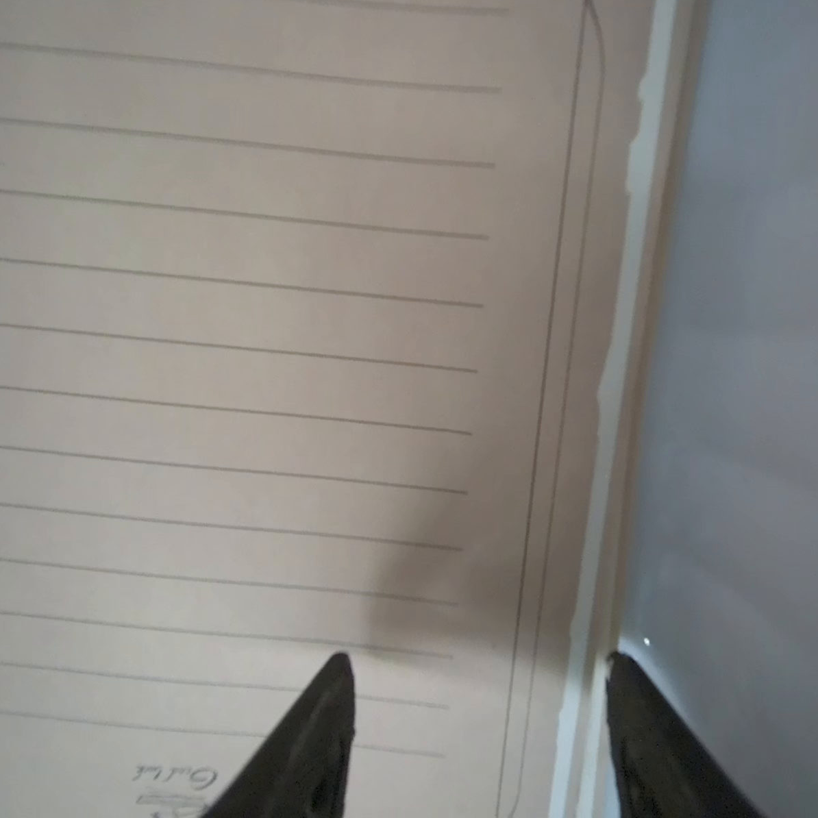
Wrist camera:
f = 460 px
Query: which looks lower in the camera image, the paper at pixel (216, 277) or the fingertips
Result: The fingertips are lower in the camera image.
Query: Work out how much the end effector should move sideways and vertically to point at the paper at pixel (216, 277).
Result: Shift 51 mm left and 69 mm up.
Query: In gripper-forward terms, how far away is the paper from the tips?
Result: That'd be 27 mm.
